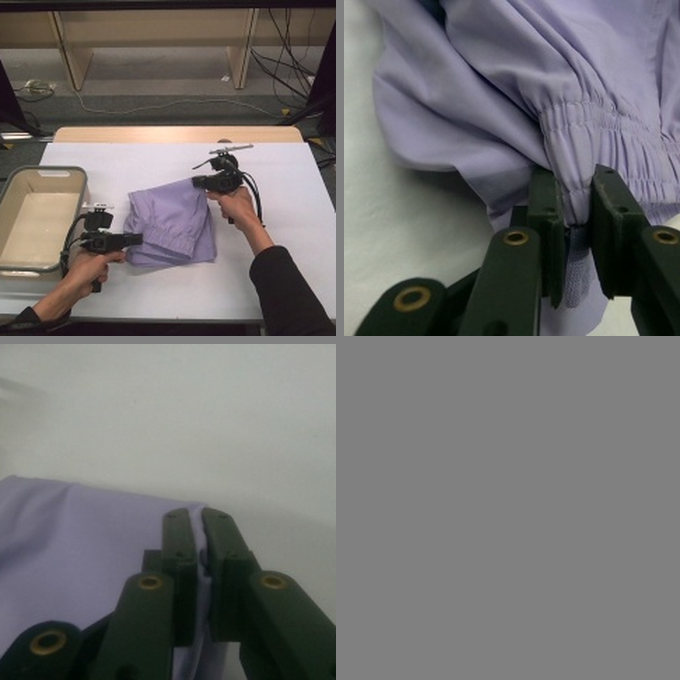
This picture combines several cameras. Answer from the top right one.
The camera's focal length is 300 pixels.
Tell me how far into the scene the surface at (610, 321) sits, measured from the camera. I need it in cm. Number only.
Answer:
16.1
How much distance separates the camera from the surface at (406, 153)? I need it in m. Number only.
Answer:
0.105
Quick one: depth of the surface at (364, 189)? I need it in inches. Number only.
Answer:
5.4
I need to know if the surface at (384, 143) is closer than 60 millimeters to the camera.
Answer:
no
